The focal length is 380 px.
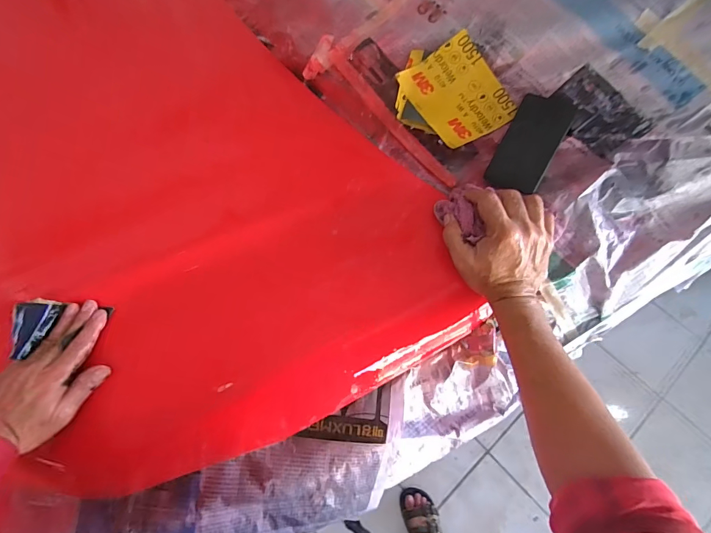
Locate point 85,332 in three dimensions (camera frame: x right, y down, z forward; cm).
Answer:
(-33.4, 8.2, 46.3)

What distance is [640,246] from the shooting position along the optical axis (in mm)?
496

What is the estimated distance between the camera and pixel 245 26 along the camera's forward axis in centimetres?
63.1

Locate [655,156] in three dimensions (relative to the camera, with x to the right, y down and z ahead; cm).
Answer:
(37.1, -13.6, 47.0)

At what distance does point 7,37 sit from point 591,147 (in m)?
1.050

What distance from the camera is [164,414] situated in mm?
450

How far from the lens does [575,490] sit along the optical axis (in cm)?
32.2

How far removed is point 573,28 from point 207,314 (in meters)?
0.589

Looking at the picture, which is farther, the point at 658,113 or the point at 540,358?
the point at 658,113

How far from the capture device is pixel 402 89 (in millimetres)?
522

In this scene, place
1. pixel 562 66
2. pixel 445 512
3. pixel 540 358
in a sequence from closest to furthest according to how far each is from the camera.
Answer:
pixel 540 358 → pixel 562 66 → pixel 445 512

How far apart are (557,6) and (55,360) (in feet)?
2.470

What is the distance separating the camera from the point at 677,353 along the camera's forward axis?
138.4 centimetres

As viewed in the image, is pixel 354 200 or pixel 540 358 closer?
pixel 540 358

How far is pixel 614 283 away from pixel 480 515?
42.17 inches

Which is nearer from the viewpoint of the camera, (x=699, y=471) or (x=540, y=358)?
(x=540, y=358)

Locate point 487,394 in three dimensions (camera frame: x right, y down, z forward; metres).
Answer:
(0.183, 0.178, 0.526)

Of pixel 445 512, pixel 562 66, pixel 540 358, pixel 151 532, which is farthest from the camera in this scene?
pixel 445 512

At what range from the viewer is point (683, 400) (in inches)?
51.99

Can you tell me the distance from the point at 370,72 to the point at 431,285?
0.320m

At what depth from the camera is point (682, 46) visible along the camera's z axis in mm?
447

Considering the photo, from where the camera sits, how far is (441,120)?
0.515m

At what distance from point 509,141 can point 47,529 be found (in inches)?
29.00
